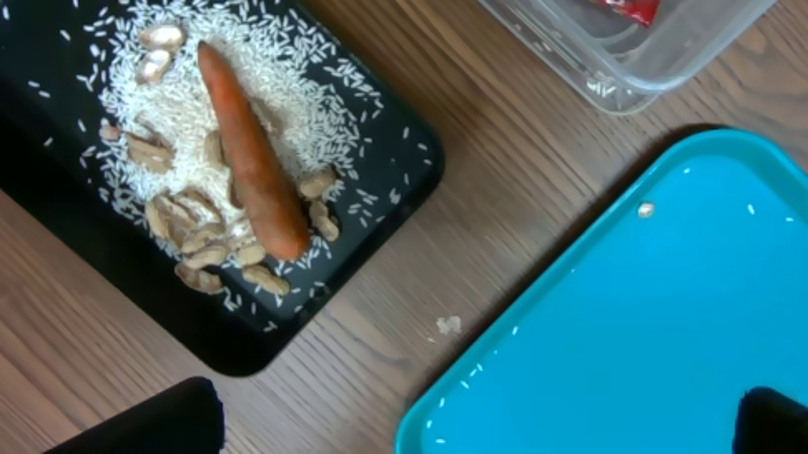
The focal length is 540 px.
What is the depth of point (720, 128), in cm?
30.9
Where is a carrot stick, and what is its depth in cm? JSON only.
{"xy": [263, 185], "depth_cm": 30.0}
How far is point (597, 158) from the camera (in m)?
0.315
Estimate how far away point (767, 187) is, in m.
0.310
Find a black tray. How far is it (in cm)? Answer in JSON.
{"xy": [4, 122], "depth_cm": 32.2}
